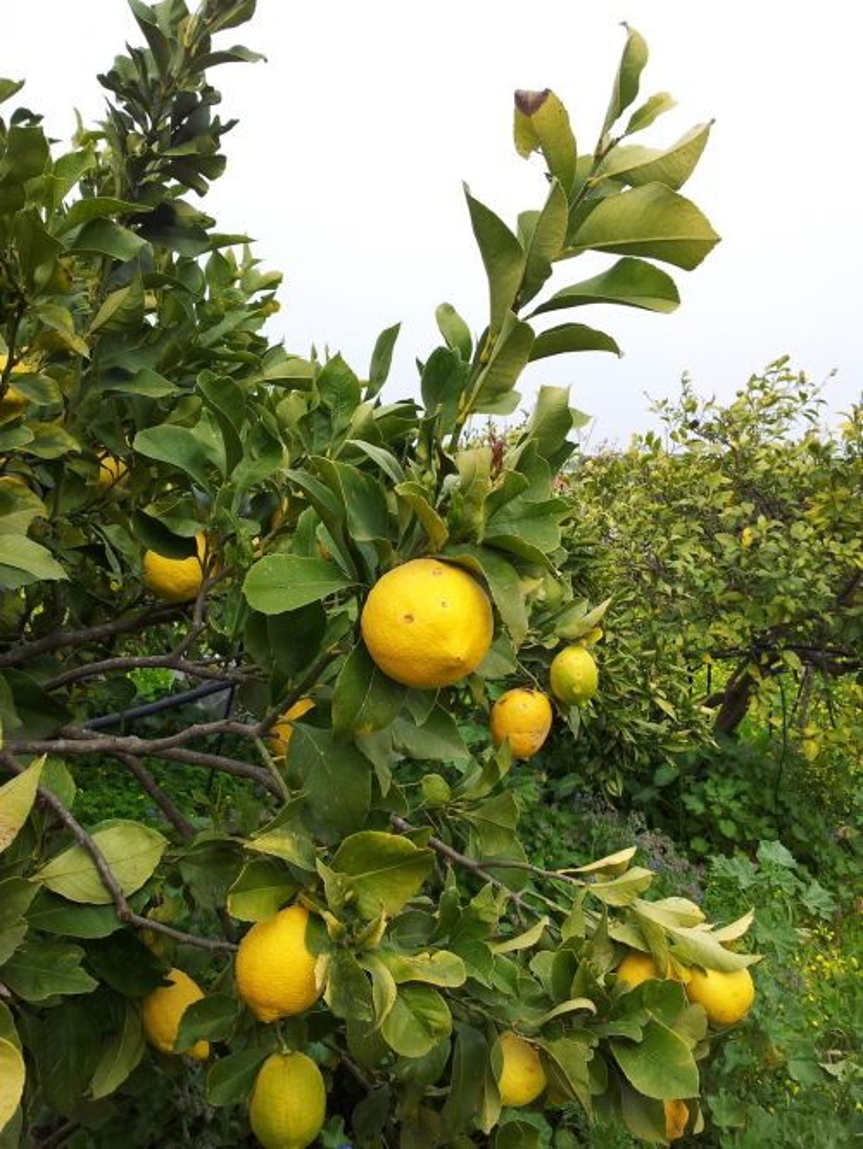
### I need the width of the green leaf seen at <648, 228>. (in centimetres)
4.2 cm

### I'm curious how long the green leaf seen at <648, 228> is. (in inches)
3.1 in

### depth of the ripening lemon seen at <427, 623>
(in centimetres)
68.3 cm

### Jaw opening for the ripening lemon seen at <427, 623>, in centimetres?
7.4 cm

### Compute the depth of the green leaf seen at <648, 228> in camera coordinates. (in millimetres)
707 mm

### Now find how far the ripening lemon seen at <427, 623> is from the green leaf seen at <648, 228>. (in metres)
0.261 m

